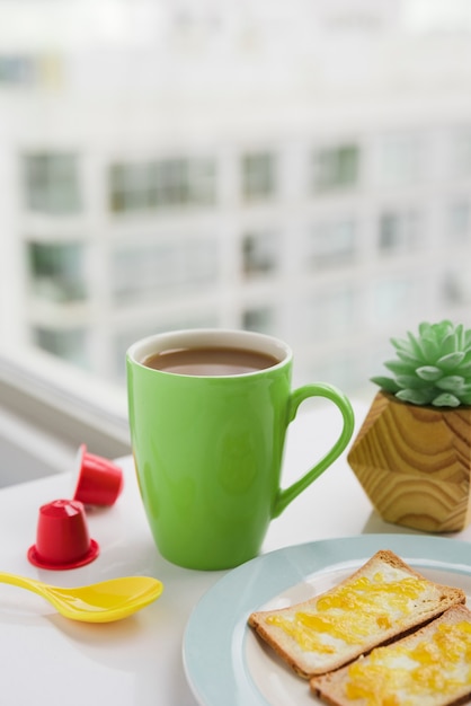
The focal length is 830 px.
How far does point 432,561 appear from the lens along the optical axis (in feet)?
1.74

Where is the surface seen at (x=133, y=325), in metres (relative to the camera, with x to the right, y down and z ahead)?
(-1.35, -0.37, 11.02)

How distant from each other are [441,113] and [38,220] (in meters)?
4.86

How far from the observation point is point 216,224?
34.6 feet

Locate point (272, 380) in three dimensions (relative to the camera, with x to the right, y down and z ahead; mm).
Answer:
(23, 17, 517)

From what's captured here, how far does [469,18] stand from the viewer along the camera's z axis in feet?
8.66

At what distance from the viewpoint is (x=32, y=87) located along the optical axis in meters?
8.38

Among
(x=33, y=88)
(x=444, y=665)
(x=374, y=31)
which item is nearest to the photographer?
(x=444, y=665)

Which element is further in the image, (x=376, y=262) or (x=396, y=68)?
(x=376, y=262)

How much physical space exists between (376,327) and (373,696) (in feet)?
40.0

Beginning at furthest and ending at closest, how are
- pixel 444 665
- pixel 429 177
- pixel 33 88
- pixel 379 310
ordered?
pixel 379 310
pixel 429 177
pixel 33 88
pixel 444 665

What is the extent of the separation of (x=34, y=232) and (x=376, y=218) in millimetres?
4265

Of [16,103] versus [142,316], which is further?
[142,316]

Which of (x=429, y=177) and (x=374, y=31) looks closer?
(x=374, y=31)

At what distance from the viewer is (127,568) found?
55cm

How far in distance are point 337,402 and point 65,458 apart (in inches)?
19.2

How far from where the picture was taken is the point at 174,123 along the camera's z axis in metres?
10.4

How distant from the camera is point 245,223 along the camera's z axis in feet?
33.5

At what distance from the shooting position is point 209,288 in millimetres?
11023

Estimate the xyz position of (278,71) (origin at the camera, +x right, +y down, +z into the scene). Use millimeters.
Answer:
(445, -2881, 8539)

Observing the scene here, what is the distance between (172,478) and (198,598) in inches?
3.0

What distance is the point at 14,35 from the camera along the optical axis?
7434mm

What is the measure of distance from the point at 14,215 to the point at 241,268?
2.87 m
